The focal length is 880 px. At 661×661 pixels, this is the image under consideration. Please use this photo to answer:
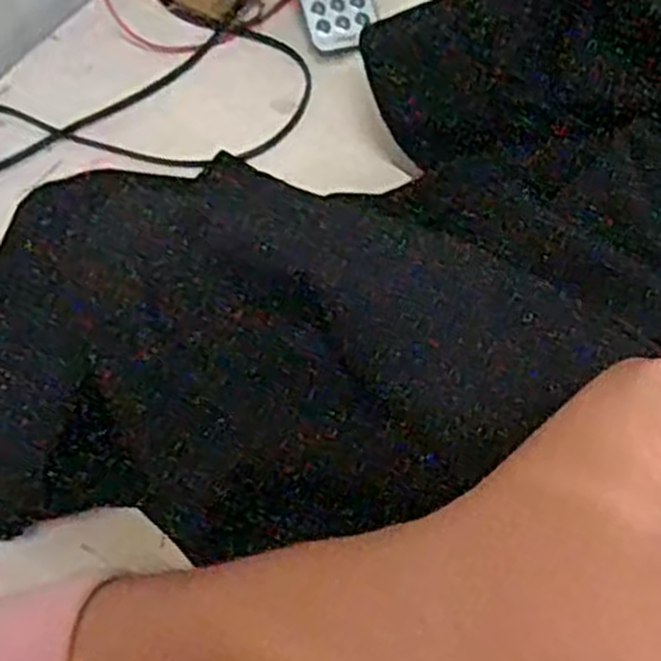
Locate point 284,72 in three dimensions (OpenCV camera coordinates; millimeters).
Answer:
(-20, -137, 491)

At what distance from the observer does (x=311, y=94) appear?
0.48 meters

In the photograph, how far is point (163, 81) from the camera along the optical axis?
0.50 metres

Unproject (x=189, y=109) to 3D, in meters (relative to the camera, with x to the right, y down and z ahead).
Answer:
(-0.069, -0.115, 0.491)

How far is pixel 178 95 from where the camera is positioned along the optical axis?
1.627ft

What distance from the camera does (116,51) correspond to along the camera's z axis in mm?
518

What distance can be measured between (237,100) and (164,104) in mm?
38

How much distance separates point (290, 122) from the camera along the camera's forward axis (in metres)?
0.48

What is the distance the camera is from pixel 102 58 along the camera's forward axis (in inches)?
20.39

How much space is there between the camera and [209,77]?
1.629 feet

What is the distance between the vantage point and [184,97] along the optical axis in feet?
1.62

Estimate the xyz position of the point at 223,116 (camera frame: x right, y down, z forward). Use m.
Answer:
(-0.052, -0.111, 0.486)

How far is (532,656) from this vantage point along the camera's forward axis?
186 millimetres
